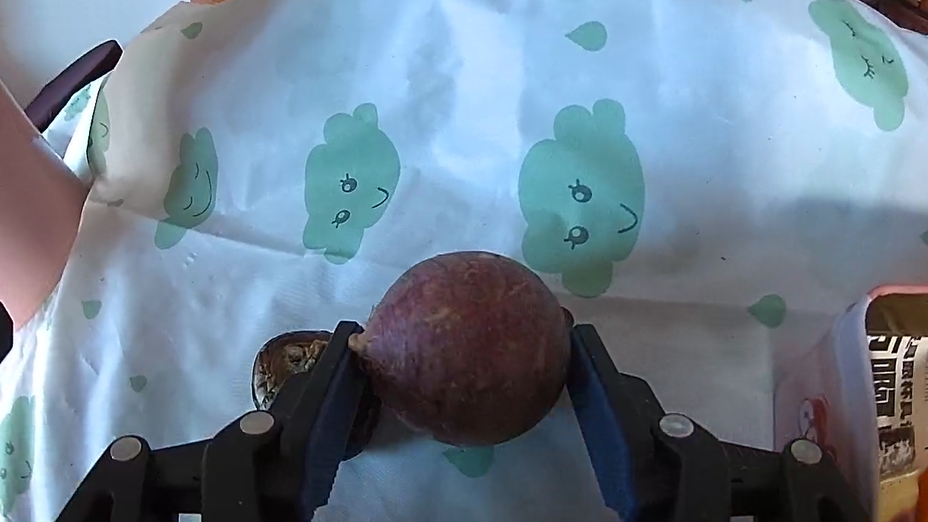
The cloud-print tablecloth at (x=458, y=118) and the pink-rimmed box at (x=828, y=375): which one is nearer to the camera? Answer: The pink-rimmed box, by the look of it.
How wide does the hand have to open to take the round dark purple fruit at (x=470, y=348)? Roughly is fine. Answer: Somewhere near 5 cm.
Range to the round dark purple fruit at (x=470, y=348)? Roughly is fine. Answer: Close to 9 cm.
